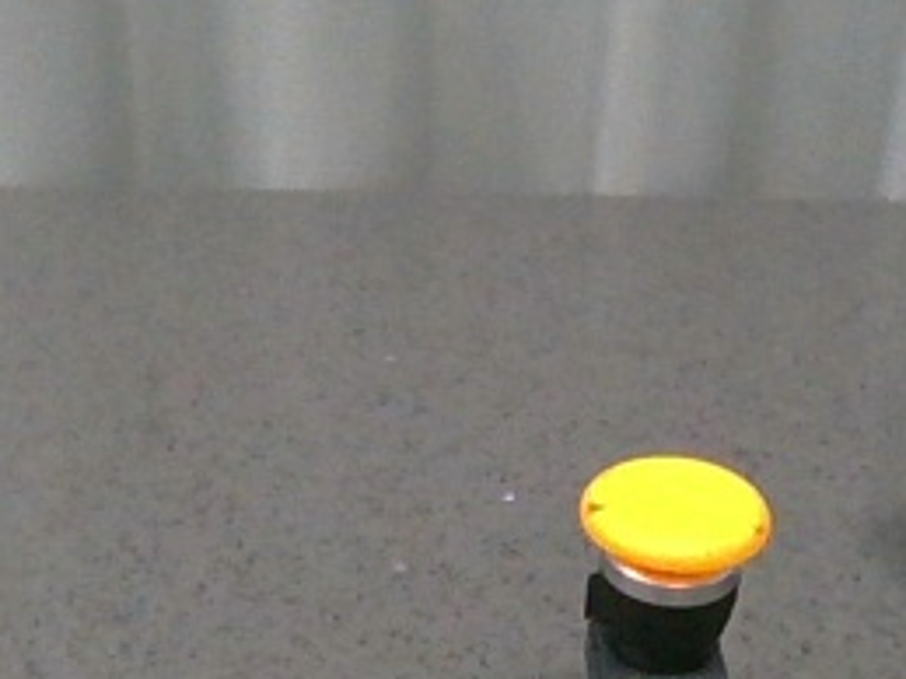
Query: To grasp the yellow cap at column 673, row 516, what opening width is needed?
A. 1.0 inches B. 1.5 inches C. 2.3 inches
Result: B.
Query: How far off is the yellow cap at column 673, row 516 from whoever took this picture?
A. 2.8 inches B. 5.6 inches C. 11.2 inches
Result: C.
